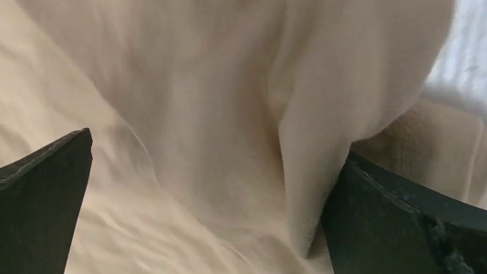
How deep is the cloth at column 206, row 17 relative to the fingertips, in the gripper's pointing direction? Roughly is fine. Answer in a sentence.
Measured along the approach axis, the fingertips are short of the cloth at column 206, row 17 by 0.04 m.
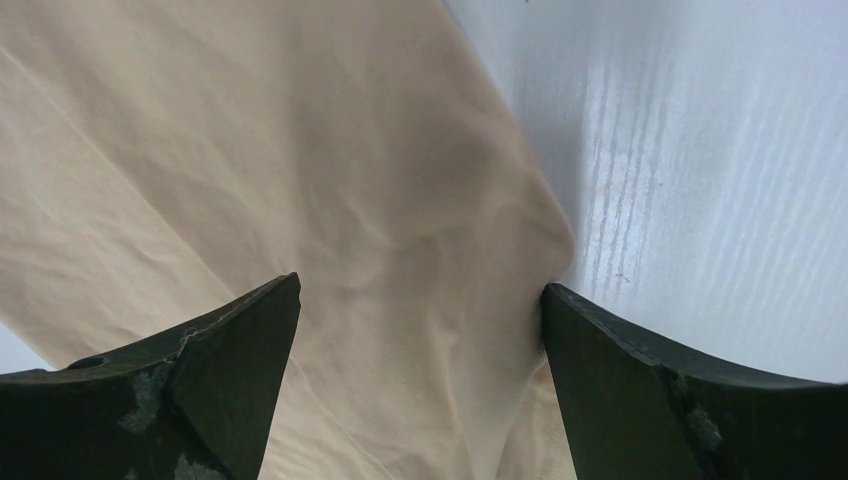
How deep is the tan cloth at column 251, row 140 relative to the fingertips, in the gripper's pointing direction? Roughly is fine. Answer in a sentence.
Measured along the approach axis, the fingertips are short of the tan cloth at column 251, row 140 by 0.05 m.
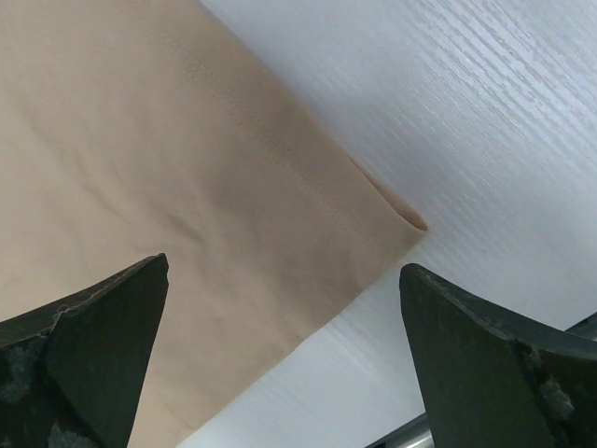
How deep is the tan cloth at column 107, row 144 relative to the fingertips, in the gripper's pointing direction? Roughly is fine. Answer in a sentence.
Measured along the approach axis, the fingertips are short of the tan cloth at column 107, row 144 by 0.06 m.
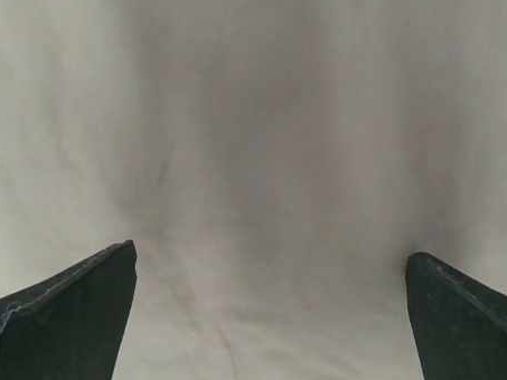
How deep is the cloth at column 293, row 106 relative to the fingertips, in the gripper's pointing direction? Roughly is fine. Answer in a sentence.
Measured along the approach axis, the fingertips are short of the cloth at column 293, row 106 by 0.03 m.
